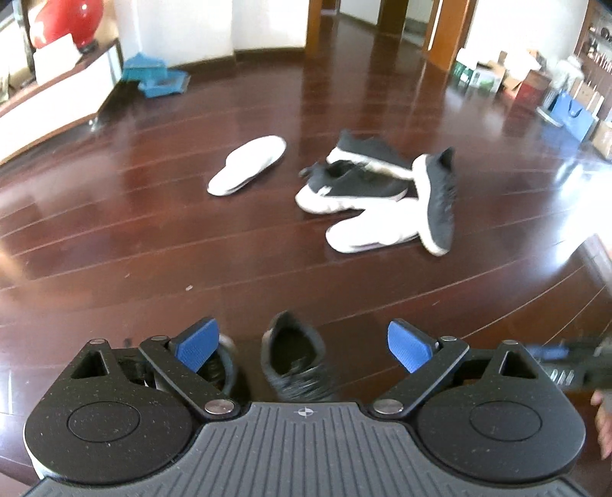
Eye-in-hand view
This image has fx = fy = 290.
the point at column 329, row 68 or the point at column 183, row 115 farther away: the point at column 329, row 68
depth reading for the point at column 425, row 255: 0.65 meters
lens-to-point at column 269, row 80 distance: 1.16 meters
farthest of the point at column 384, row 64 and the point at column 409, row 310: the point at column 384, row 64
depth to the point at column 253, row 302: 0.56 meters
real distance the point at column 183, row 115 to the point at column 409, row 310: 1.03 meters
